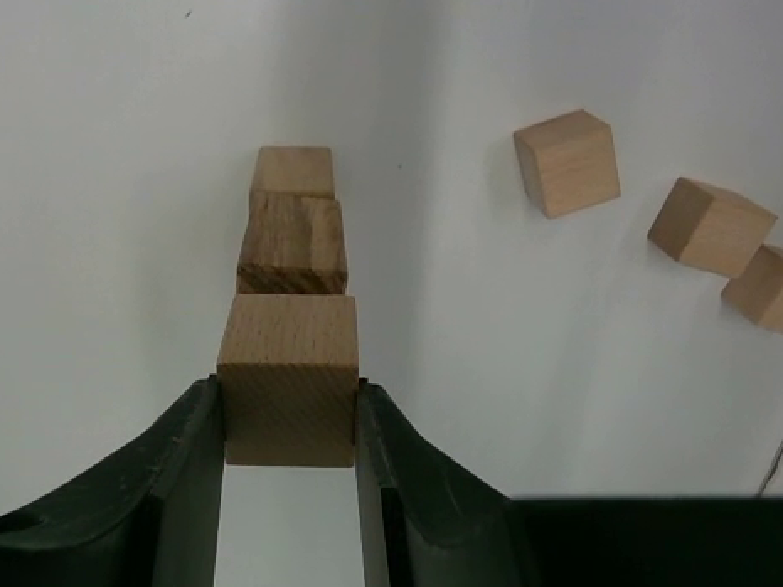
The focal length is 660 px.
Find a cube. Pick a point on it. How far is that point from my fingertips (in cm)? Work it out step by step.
Where the fingertips would meet: pixel (291, 397), depth ≈ 14.9 cm
Cube: pixel (709, 229), depth ≈ 26.4 cm
Forward = object depth - fingertip depth = 26.4 - 14.9 = 11.5 cm
Right of the fingertips ≈ 16.3 cm
Down from the fingertips ≈ -5.3 cm
Distance = √(forward² + right² + down²) = √(11.5² + 16.3² + (-5.3)²) = 20.6 cm
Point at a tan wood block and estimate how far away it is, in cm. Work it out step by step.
Position in the image: (287, 170)
Edges: (255, 172), (332, 172)
Size in the image = 332 - 255 = 77 px
Real size ≈ 2.9 cm
Depth = focal length × real size / size in the image = 660 × 2.9 / 77 = 24.9 cm
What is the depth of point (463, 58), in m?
0.26
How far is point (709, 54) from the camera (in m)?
0.26
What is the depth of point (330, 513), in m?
0.38
